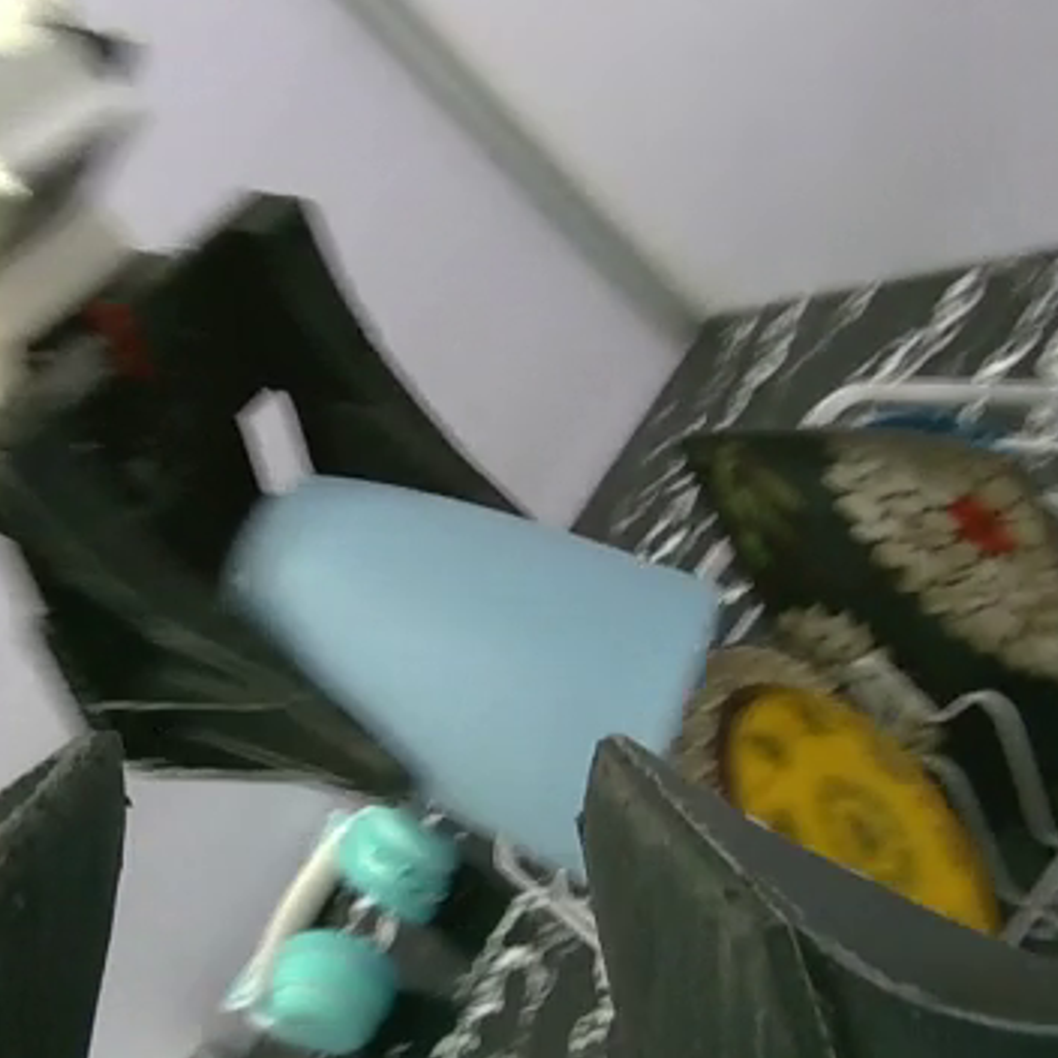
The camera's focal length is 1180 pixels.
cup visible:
yep
